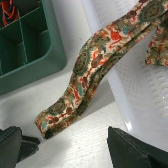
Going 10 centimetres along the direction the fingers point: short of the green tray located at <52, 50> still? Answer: Yes.
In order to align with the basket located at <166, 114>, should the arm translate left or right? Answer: Right.
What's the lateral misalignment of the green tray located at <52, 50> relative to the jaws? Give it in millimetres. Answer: 17 millimetres to the left.
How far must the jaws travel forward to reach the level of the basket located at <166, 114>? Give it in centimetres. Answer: 8.2 centimetres.
